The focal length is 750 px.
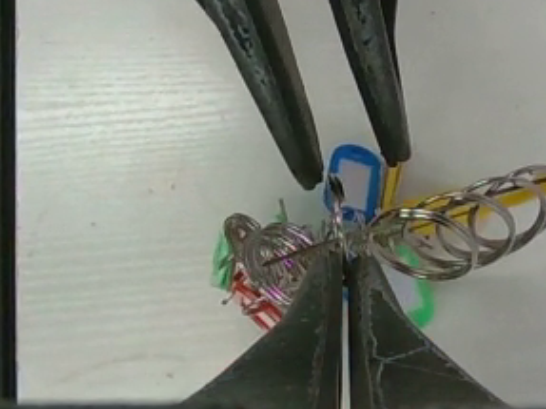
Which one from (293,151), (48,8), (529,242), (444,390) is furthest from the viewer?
(48,8)

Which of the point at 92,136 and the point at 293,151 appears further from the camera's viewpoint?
the point at 92,136

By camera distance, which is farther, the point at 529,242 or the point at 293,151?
the point at 529,242

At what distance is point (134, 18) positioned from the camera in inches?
13.60

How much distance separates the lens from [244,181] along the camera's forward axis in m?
0.333

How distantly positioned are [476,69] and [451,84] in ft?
0.046

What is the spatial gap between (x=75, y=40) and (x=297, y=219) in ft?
0.425

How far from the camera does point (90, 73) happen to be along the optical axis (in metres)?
0.344

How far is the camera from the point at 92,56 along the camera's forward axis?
0.344m

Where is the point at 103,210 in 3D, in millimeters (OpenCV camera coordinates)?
(-73, 2, 335)

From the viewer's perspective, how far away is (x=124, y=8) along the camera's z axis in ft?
1.136

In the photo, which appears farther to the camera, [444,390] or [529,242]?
[529,242]

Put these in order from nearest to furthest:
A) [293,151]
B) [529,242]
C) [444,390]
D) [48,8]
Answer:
[444,390], [293,151], [529,242], [48,8]

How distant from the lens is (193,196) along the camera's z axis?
33.4cm

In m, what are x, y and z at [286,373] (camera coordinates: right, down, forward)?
(0.002, 0.020, 0.088)

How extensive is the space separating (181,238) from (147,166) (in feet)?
0.117

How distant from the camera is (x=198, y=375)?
12.77 inches

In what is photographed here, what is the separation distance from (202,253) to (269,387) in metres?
0.248

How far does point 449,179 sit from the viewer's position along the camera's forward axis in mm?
328

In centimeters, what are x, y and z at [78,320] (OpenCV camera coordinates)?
(-8.2, 4.9, 33.0)

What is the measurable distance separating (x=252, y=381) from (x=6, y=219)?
0.905 feet

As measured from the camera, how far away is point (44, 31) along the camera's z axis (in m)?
0.347

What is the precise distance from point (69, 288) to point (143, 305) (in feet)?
0.108
